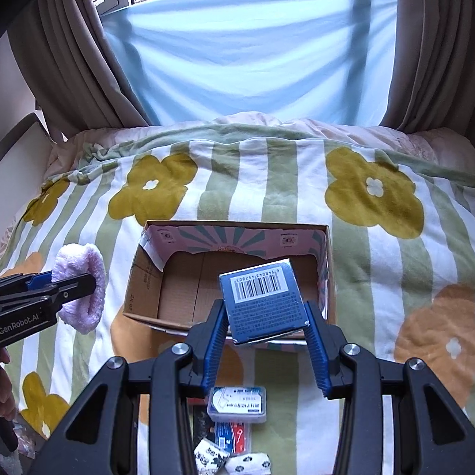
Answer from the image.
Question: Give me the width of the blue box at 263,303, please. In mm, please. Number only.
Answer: 37

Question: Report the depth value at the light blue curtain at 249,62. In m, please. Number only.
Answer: 0.640

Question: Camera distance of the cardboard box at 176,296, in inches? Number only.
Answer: 15.7

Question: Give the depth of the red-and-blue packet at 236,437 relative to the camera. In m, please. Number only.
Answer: 0.254

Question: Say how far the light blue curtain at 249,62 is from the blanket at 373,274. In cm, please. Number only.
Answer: 85.1

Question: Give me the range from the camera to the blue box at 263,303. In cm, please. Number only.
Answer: 10.5

